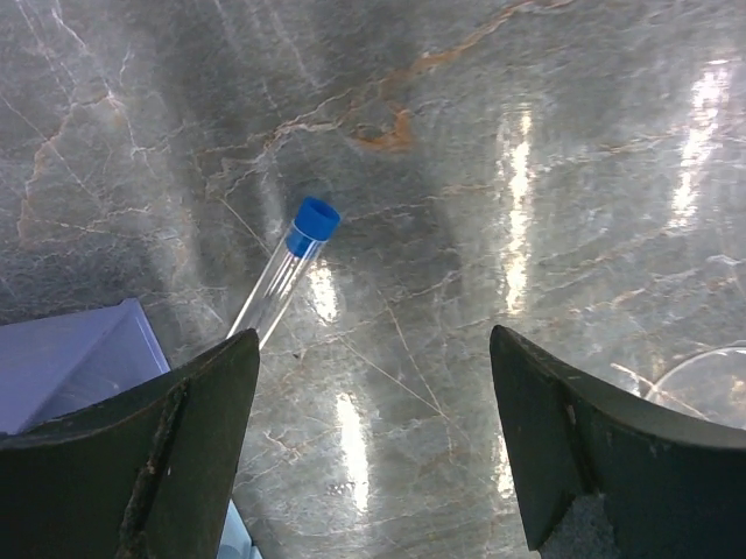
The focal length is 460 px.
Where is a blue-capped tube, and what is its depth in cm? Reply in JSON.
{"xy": [317, 220], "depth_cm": 14.1}
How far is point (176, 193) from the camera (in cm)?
14.5
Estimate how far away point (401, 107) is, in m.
0.137
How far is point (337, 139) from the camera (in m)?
0.140
